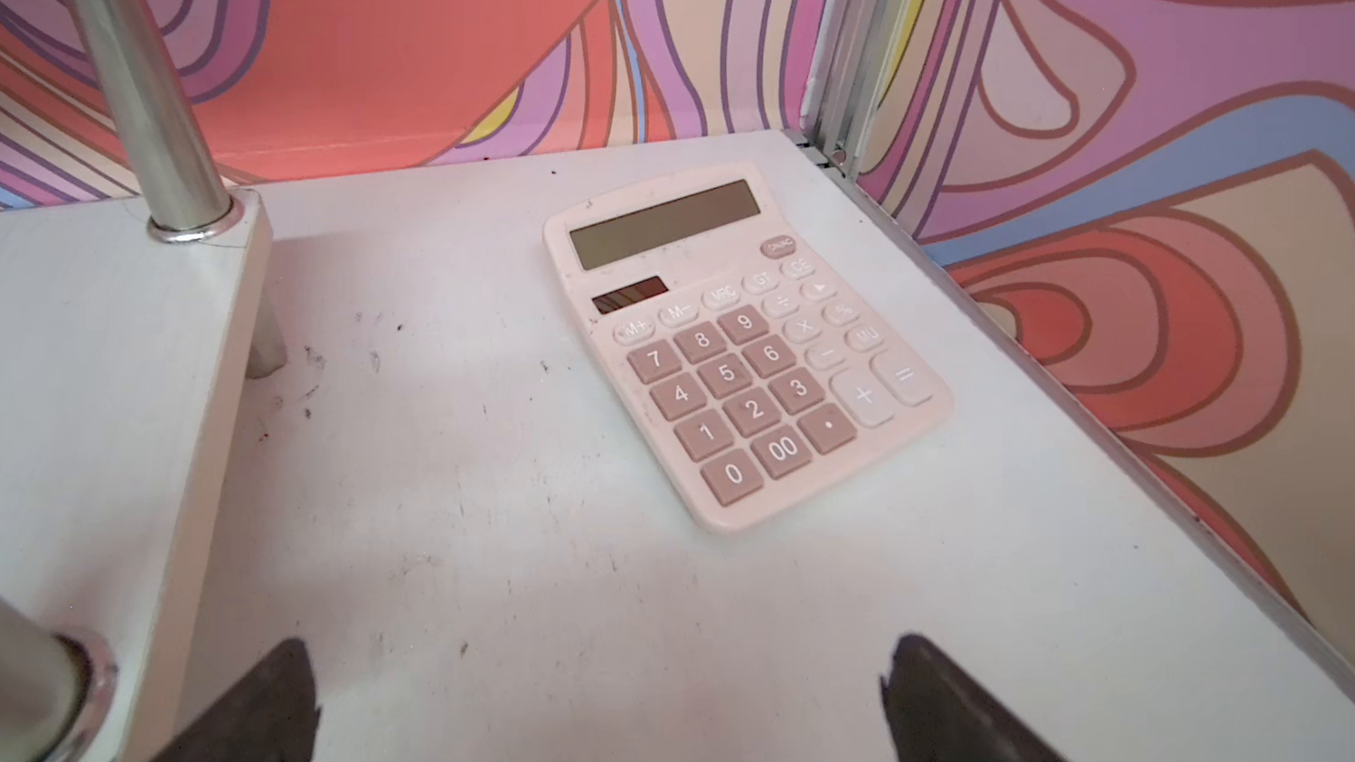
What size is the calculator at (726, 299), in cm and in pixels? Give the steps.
True span ≈ 15.2 cm
Endpoints: (653, 179), (838, 482)
Span in pixels = √((838 - 653)² + (482 - 179)²) = 355 px
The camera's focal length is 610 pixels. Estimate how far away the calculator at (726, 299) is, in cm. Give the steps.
Depth = focal length × true span / span in pixels = 610 × 15.2 / 355 = 26.1 cm
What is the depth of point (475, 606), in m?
0.192
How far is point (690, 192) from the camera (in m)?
0.297
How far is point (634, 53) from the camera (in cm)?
41.3
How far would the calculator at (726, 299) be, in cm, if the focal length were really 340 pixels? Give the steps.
Depth = focal length × true span / span in pixels = 340 × 15.2 / 355 = 14.6 cm
